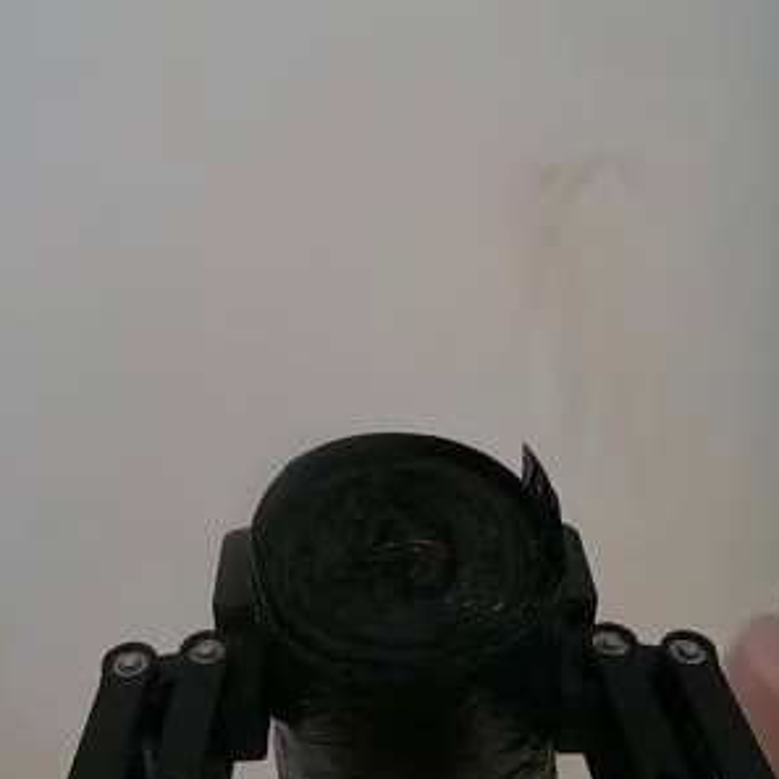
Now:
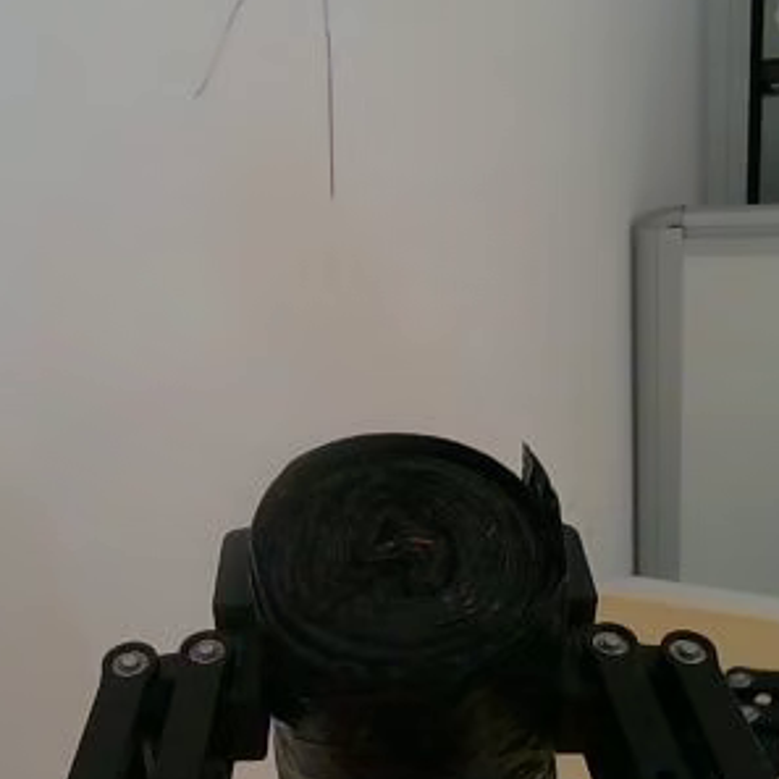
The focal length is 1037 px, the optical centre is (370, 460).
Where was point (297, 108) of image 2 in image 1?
[535, 407]
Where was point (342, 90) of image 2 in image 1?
[567, 388]
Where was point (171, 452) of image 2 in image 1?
hidden
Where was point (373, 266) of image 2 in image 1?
[589, 507]
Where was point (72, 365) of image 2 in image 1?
hidden
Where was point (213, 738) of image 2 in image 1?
on the gripper
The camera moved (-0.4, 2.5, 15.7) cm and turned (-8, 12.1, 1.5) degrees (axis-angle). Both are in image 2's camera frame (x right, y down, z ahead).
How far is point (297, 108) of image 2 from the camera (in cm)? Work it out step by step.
Same point in image 1: (535, 407)
Lens distortion: small
Corrected for the turn = (535, 407) rotated by (8, -12.1, -1.5) degrees = (312, 259)
Disparity in y = 259 - 108 = 151 px
Pixels from centre = 259 - 460 = -201 px
Depth = (focal length × move down - pixels from centre × move ahead) / disparity = (1037 × 2.5 - (-201) × 15.7) / 151 = (2592.5 - (-3155.7)) / 151 = 5748.2 / 151 = 38.1 cm
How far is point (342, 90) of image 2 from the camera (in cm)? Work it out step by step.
Same point in image 1: (567, 388)
Lens distortion: small
Corrected for the turn = (567, 388) rotated by (8, -12.1, -1.5) degrees = (343, 240)
Disparity in y = 240 - 90 = 150 px
Pixels from centre = 240 - 460 = -220 px
Depth = (focal length × move down - pixels from centre × move ahead) / disparity = (1037 × 2.5 - (-220) × 15.7) / 150 = (2592.5 - (-3454)) / 150 = 6046.5 / 150 = 40.3 cm
